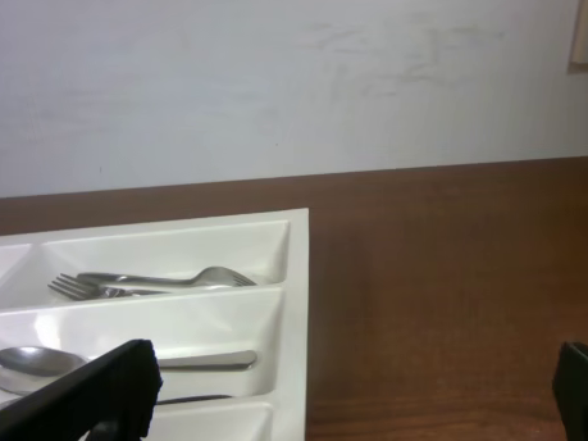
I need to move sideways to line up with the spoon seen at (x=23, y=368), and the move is 241 mm to the left.
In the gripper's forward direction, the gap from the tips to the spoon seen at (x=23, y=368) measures 152 mm.
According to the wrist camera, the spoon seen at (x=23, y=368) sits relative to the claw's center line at 161 mm down.
